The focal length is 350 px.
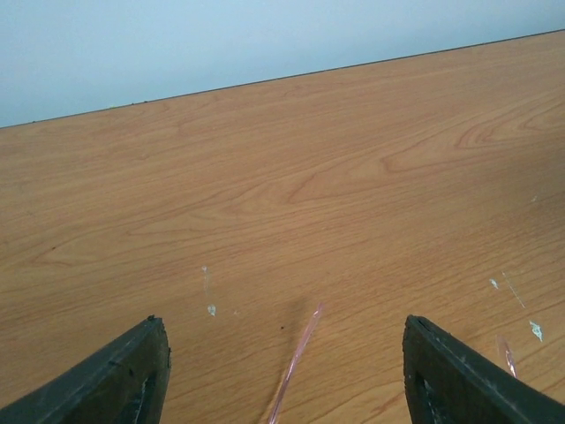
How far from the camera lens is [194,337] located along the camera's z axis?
0.223m

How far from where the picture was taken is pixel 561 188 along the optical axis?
324 mm

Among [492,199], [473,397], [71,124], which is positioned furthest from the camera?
[71,124]

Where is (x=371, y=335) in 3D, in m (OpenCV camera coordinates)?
(0.060, 0.080, 0.227)

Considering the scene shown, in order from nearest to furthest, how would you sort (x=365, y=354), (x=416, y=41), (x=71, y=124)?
1. (x=365, y=354)
2. (x=71, y=124)
3. (x=416, y=41)

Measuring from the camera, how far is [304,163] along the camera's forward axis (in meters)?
0.341

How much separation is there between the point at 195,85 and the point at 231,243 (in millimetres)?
277

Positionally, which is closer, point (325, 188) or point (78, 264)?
point (78, 264)

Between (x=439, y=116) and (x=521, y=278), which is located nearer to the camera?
(x=521, y=278)

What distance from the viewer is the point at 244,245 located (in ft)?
0.899

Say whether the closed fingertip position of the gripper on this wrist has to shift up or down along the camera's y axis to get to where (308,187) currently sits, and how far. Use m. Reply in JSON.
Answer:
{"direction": "up", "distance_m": 0.058}

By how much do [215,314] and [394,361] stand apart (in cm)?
11.9

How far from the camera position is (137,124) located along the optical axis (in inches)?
15.03

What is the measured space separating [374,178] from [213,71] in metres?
0.267

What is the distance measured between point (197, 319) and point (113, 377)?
0.166 meters

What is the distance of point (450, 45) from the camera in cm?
57.8

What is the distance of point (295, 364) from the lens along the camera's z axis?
21.3 cm

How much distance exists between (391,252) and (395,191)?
2.79 inches

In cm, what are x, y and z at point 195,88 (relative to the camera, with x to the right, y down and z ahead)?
(-11.2, -16.7, 46.1)

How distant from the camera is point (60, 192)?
1.016ft

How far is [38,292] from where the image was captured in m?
0.242

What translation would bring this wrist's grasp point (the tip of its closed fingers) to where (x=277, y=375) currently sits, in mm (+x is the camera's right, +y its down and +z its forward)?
(-2, 64, 114)

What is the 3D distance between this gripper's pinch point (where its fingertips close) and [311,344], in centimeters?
13.7

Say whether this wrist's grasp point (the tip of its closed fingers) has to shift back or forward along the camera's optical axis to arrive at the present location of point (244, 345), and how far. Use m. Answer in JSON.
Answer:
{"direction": "forward", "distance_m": 0.125}

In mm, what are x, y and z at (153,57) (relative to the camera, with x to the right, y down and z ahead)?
(-153, -187, 414)

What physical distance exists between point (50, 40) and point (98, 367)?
41.9cm

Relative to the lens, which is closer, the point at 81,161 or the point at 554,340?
the point at 554,340
